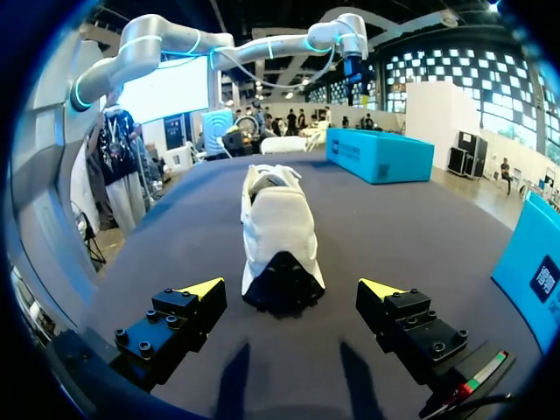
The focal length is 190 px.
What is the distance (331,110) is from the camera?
5613 mm

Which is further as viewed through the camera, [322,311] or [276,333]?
[322,311]

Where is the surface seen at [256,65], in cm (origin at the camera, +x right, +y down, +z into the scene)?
(-123.2, -519.8, 472.9)

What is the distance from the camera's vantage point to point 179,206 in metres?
0.412

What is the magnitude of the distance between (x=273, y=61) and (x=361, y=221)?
278.13 inches

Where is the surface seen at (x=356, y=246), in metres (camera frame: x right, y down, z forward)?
(0.097, 0.047, 0.265)

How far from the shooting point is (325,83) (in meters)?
5.624

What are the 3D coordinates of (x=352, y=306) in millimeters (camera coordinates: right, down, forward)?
(64, 99, 174)

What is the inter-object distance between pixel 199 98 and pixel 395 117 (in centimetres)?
633.8

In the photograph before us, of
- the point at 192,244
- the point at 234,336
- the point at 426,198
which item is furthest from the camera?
the point at 426,198

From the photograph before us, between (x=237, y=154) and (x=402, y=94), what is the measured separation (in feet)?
18.020

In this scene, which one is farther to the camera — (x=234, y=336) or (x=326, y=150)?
(x=326, y=150)

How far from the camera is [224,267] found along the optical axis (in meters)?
0.233

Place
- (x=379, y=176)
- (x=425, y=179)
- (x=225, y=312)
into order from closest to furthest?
(x=225, y=312)
(x=379, y=176)
(x=425, y=179)

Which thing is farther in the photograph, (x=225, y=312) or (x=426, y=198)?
(x=426, y=198)

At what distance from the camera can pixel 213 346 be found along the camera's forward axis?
0.133 meters

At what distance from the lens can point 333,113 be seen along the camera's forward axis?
566.0cm

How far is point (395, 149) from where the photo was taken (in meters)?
0.456

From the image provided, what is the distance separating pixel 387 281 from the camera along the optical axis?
0.198 meters

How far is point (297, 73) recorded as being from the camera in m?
5.369

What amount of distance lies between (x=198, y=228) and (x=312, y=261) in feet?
0.826

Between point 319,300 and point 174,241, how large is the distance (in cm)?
26.9

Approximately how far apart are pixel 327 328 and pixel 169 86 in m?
2.159
